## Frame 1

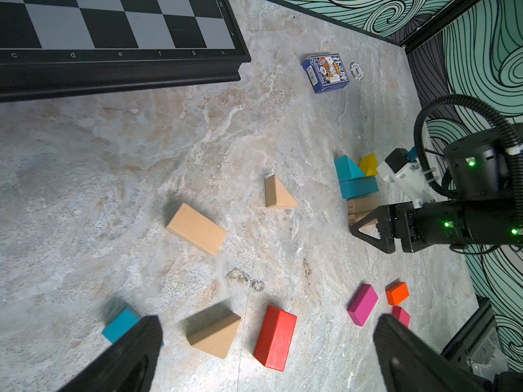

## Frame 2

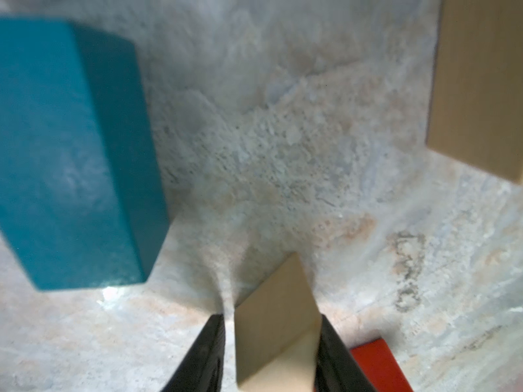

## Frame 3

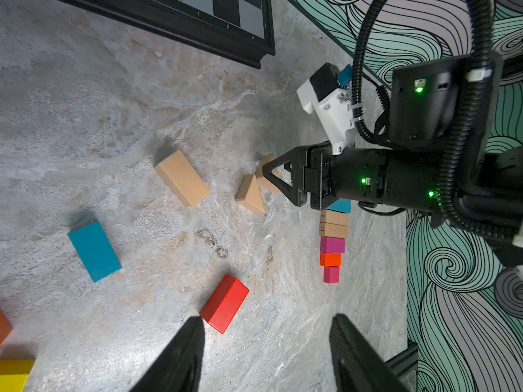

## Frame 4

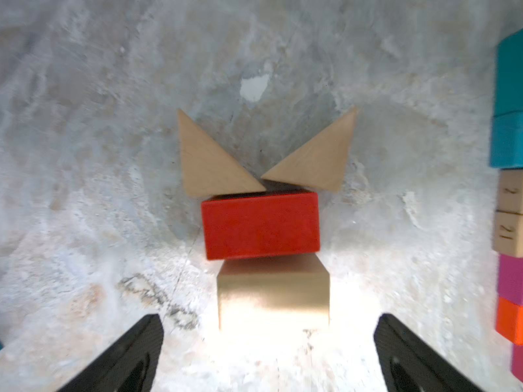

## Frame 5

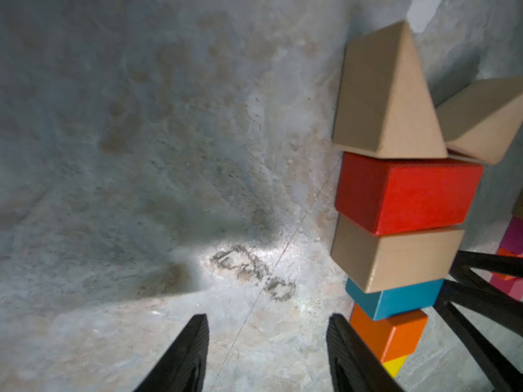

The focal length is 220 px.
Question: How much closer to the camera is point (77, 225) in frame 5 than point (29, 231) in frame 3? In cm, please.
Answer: 12.1

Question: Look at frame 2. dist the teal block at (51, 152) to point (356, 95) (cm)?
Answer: 7.2

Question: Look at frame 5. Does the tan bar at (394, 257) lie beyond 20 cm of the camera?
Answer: No.

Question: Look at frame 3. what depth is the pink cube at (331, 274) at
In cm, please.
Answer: 41.9

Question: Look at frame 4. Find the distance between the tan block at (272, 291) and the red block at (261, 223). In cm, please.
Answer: 3.5

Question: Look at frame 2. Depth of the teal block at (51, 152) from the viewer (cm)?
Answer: 3.9

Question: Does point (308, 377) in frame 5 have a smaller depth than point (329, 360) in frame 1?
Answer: Yes.

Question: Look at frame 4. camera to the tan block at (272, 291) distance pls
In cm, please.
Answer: 11.6

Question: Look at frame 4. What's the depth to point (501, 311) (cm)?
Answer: 14.0

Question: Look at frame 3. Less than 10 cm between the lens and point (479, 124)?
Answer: No.

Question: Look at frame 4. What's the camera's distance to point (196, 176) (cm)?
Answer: 11.0

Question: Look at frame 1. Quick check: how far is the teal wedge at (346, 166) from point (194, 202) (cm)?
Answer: 26.3

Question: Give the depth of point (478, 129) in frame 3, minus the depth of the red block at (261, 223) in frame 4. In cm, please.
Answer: 5.3

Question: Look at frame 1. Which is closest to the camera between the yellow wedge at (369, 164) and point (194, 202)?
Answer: point (194, 202)

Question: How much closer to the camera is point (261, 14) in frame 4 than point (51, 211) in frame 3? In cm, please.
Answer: 8.5

